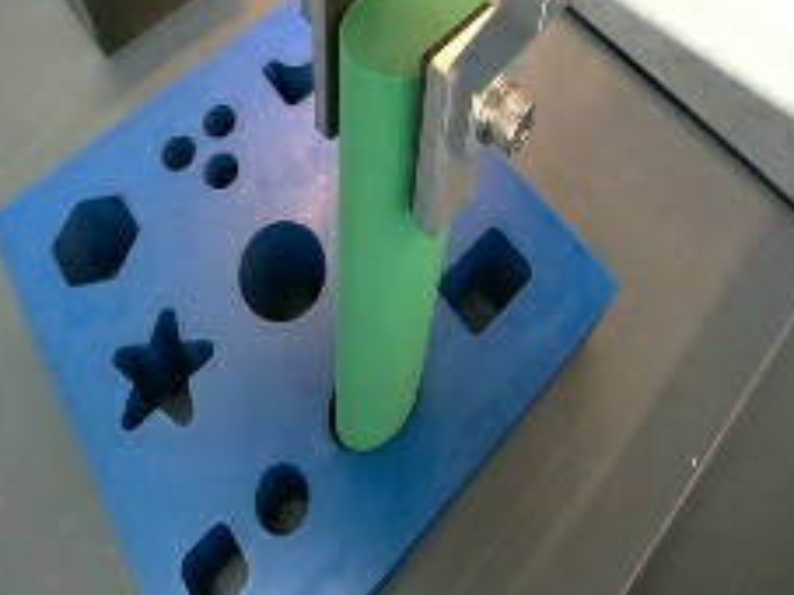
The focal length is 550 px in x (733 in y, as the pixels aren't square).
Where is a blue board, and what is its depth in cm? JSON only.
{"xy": [176, 278], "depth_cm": 26.9}
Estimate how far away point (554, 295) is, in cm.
26.4
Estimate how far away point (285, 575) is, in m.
0.22
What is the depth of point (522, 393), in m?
0.24
